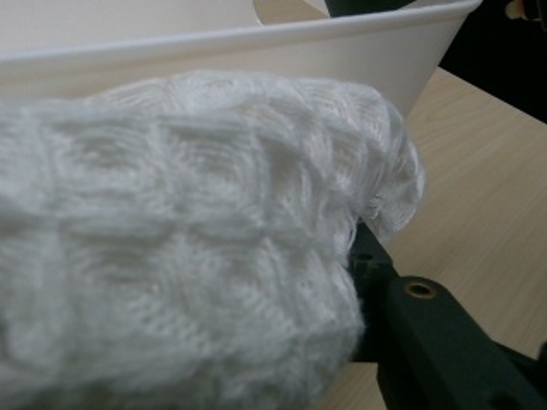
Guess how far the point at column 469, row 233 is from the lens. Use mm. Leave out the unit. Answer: 268
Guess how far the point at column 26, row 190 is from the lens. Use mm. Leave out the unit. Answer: 48
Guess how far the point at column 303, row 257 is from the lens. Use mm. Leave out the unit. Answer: 68
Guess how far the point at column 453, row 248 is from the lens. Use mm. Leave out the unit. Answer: 254
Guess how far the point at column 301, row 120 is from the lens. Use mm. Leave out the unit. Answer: 73
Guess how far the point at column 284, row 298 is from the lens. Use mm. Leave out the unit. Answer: 63
